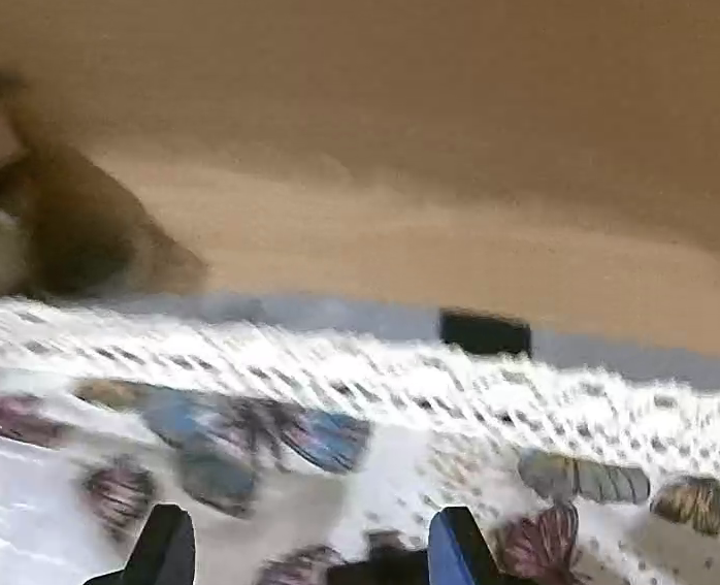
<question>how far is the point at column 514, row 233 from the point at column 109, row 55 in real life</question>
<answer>It's about 20.0 cm.</answer>
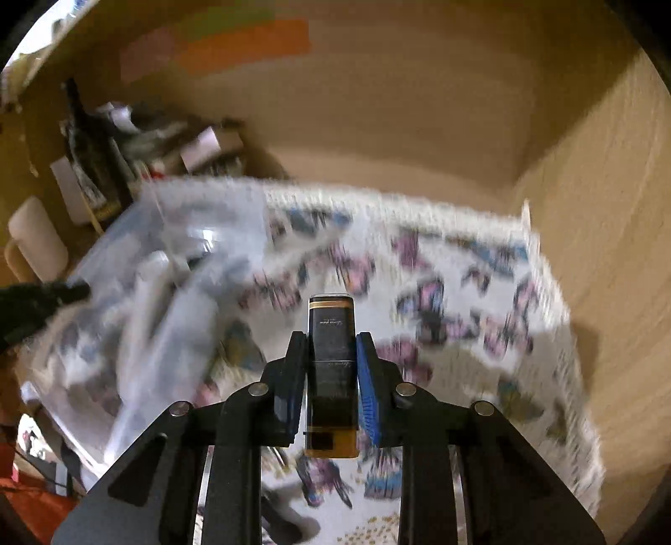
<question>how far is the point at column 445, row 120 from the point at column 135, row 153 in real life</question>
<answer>It's about 44.2 cm.</answer>
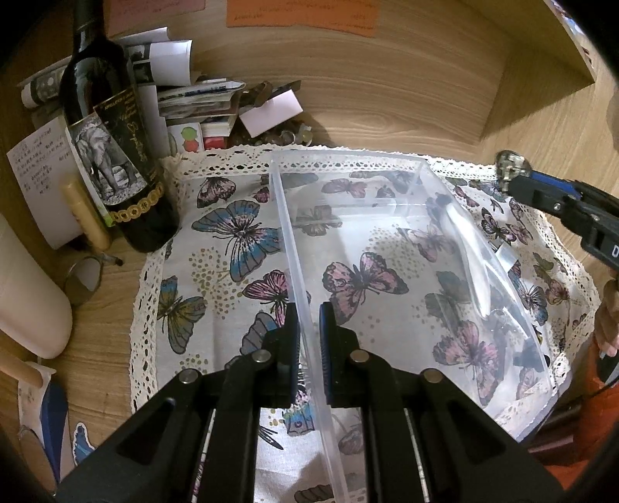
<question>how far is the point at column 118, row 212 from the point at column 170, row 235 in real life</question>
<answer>It's about 6.5 cm.</answer>
